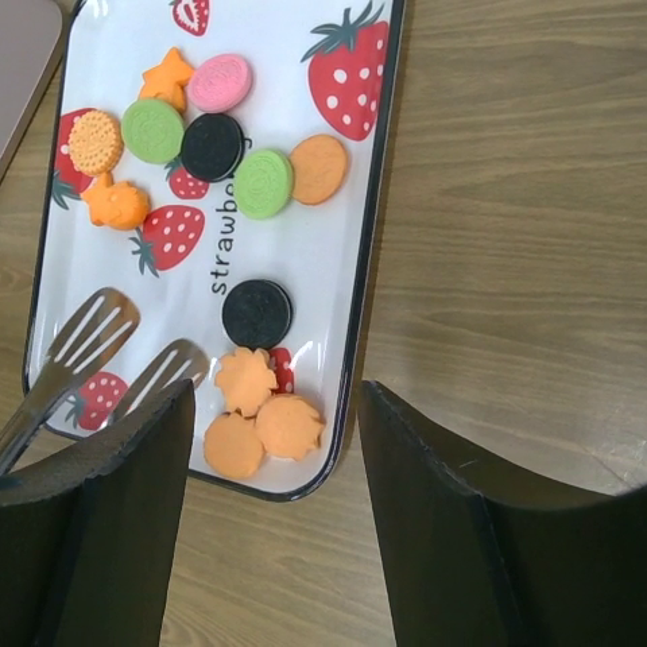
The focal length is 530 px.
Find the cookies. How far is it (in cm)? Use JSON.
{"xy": [219, 81], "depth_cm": 34.6}
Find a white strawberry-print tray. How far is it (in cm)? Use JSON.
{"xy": [364, 243], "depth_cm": 30.5}
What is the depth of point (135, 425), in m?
0.112
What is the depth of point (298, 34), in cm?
33.3
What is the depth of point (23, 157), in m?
0.446
